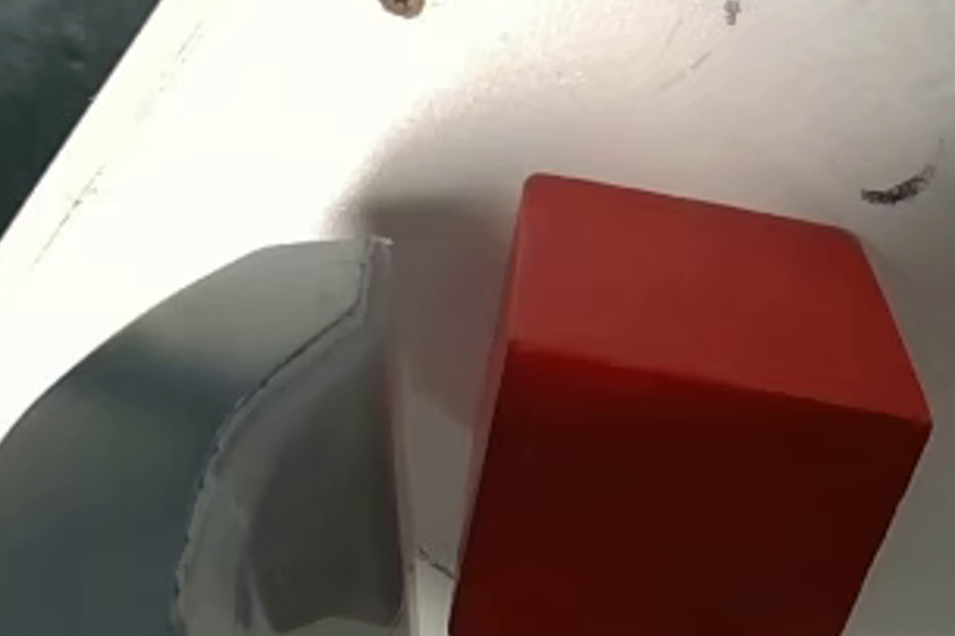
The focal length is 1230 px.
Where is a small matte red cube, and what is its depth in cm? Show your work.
Location: (684, 446)
Edge pixels: (491, 410), (907, 487)
Size in pixels = √((907 − 491)² + (487 − 410)²) = 423 px
Actual size ≈ 3.9 cm
Distance from the camera = focal length × actual size / size in pixels = 1230 × 3.9 / 423 = 11.3 cm
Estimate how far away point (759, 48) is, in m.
0.13
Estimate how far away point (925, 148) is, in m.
0.14
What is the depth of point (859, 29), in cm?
13.2
